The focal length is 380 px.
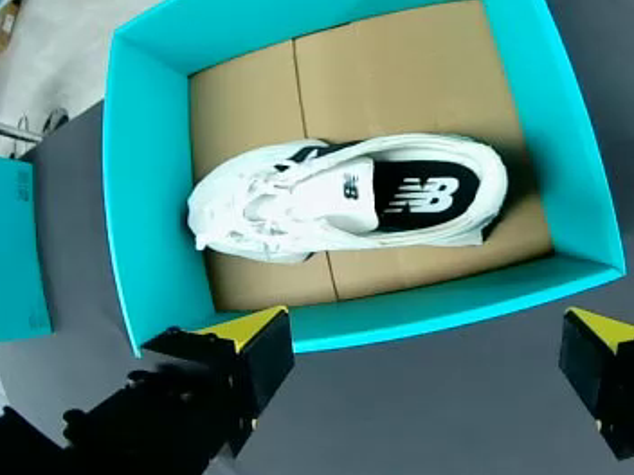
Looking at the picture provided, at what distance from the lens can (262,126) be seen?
390 millimetres

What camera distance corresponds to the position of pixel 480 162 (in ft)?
0.728

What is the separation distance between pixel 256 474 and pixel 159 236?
314mm

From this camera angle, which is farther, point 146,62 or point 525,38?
point 146,62

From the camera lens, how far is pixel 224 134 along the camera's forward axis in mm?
406

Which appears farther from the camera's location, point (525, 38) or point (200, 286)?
point (200, 286)

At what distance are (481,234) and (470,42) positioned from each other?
195 millimetres

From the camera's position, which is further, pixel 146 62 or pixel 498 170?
pixel 146 62

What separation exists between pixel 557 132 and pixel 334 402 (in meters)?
0.336

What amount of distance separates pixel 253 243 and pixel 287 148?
8.8 cm

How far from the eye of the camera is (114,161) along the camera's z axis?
0.303 metres

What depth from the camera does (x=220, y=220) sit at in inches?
12.17

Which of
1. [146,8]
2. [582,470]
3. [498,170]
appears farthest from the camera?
[146,8]

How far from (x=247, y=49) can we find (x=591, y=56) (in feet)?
1.246

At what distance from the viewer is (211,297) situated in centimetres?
41.3

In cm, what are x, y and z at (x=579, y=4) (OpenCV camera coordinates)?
(27.2, -25.3, 27.9)

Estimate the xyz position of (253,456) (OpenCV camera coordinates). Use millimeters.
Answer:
(-99, 274, 420)

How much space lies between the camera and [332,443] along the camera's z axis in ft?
1.264

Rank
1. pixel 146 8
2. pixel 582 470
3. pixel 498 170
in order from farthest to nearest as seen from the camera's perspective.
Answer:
pixel 146 8, pixel 582 470, pixel 498 170

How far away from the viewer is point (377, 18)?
34.7 cm

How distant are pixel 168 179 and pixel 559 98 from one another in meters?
0.365

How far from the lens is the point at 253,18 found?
0.329m

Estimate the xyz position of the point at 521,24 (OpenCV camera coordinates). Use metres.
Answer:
(0.149, -0.163, 0.224)
